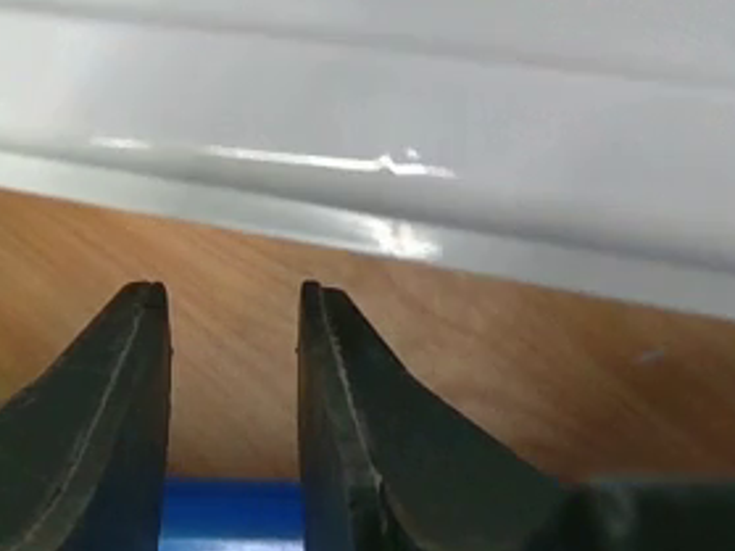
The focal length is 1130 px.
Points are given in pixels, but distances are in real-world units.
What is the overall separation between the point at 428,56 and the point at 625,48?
0.018 meters

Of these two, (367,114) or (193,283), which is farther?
(193,283)

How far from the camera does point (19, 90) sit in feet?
0.410

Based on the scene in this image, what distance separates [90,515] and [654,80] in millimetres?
62

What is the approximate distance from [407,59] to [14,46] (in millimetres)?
47

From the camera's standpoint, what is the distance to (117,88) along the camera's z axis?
0.122 meters

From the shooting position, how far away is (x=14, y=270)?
29.5 cm

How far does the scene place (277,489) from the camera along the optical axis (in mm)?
266

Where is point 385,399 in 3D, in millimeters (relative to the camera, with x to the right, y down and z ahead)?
(1, 11, 104)

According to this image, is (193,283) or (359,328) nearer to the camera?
(359,328)

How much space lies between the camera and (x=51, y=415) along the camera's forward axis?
0.317 ft

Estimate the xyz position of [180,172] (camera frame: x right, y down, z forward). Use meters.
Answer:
(-0.021, -0.011, 0.121)

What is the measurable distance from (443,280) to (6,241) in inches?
4.66

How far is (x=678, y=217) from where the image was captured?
10.5cm

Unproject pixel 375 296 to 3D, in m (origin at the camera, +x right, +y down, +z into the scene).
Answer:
(0.001, 0.005, 0.270)

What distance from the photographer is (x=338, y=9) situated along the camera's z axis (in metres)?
0.117

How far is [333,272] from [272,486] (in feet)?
0.170

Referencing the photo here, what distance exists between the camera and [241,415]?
279 mm

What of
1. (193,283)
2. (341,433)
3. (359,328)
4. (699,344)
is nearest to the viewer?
(341,433)

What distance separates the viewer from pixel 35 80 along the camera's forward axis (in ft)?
0.408

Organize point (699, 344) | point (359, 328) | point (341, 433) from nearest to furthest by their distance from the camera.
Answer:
1. point (341, 433)
2. point (359, 328)
3. point (699, 344)

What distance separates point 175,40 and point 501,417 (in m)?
0.164
